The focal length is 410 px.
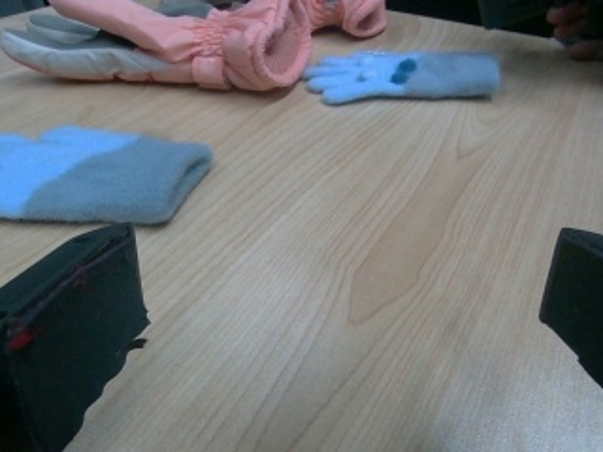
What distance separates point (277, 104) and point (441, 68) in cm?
11.6

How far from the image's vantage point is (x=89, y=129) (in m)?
0.247

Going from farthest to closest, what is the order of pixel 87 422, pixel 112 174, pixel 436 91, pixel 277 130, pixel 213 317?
1. pixel 436 91
2. pixel 277 130
3. pixel 112 174
4. pixel 213 317
5. pixel 87 422

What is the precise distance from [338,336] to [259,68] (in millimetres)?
179

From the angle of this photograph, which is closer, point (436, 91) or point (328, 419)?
point (328, 419)

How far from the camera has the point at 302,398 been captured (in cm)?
12.4

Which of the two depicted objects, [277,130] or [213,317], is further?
[277,130]

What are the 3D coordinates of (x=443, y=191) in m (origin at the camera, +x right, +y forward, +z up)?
(0.071, 0.202, 0.017)

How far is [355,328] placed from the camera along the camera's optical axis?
14.3 cm

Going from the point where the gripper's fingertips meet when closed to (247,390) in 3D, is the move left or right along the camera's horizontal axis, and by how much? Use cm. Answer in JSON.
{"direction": "left", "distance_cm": 2.7}

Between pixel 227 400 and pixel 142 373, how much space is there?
0.030m

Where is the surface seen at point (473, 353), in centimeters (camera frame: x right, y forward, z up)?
(5.8, 13.6, -4.3)

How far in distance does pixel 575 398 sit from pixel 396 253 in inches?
3.01

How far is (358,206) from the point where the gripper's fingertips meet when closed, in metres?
0.084

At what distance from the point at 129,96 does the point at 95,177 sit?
115mm

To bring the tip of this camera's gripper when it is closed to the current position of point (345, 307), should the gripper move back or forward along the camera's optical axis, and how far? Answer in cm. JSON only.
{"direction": "forward", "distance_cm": 3.7}

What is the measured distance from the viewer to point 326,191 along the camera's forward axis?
7.93 inches

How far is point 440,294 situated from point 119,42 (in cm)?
26.2

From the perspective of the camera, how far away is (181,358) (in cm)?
13.4

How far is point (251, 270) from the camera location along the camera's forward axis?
163 millimetres

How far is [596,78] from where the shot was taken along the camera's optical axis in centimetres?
31.0

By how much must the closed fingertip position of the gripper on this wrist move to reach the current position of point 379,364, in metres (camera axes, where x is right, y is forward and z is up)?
(0.015, 0.021, -0.039)

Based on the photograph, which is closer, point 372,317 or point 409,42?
point 372,317

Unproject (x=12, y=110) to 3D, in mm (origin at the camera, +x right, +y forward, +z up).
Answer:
(-190, 265, 76)

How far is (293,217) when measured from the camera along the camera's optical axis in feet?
0.613

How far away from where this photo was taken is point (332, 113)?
0.260m

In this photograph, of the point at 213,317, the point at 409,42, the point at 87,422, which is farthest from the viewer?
the point at 409,42
